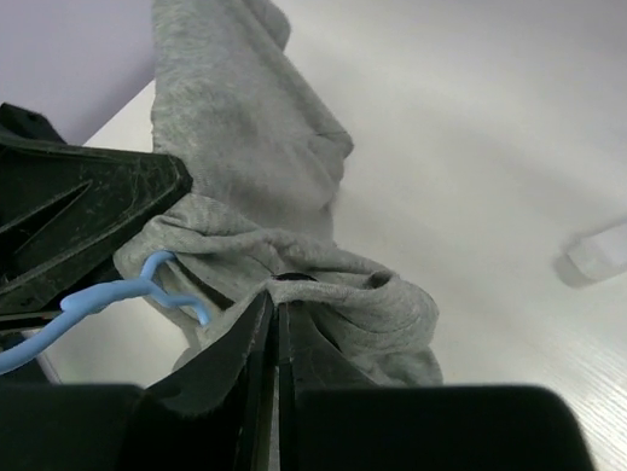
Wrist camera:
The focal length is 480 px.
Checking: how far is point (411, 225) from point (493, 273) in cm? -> 8.1 cm
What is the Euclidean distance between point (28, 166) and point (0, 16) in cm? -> 45.2 cm
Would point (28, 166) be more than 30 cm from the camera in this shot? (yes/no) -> no
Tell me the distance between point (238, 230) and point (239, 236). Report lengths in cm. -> 0.3 cm
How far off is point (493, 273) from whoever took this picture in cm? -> 39.3 cm
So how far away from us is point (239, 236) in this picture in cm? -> 16.0 cm
